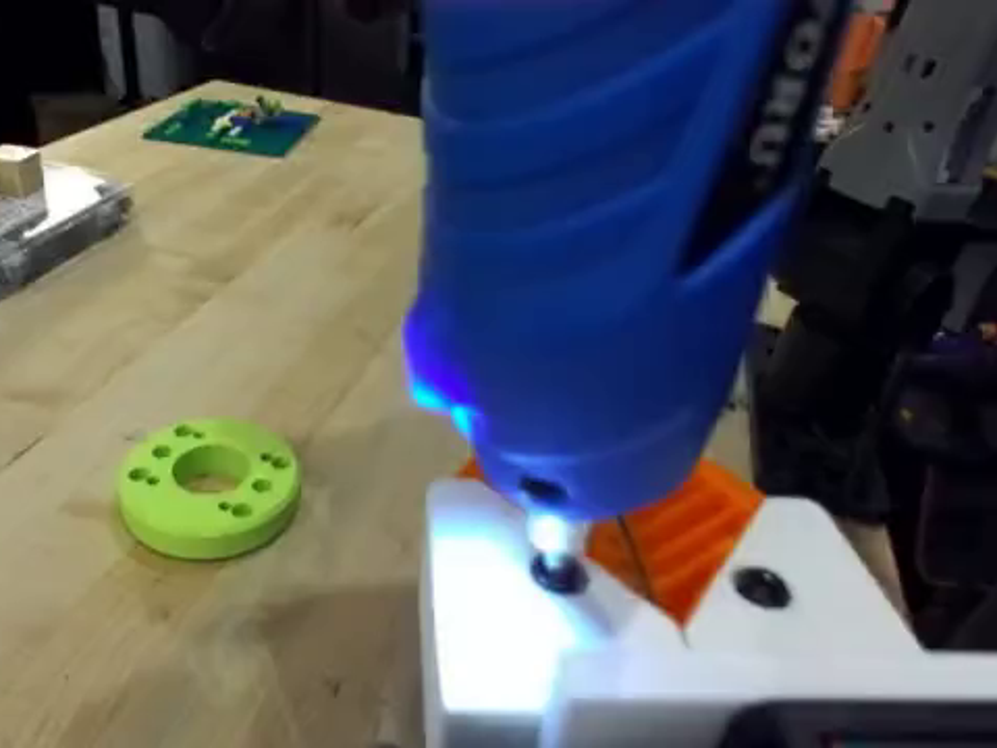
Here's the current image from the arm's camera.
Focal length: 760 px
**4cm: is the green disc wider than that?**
yes

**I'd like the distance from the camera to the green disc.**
approx. 39cm

